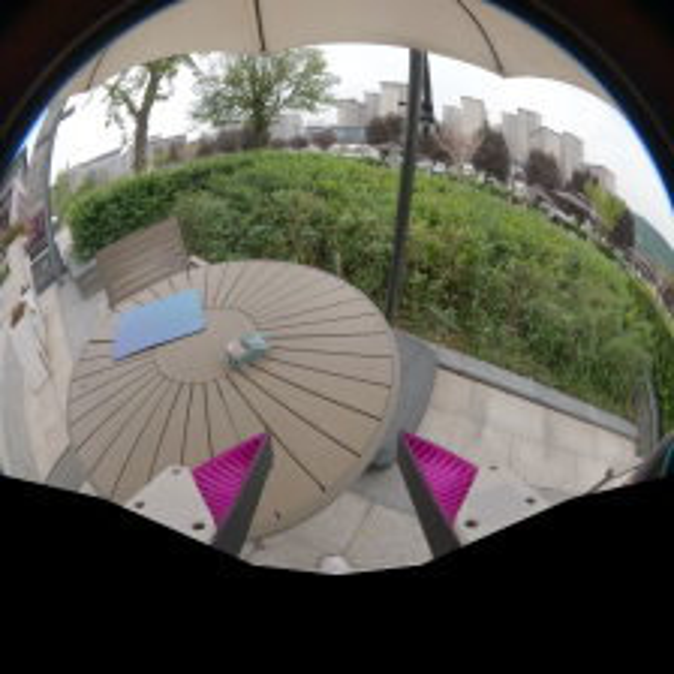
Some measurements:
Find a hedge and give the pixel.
(362, 212)
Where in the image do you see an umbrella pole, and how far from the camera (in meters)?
(401, 212), 0.89 m
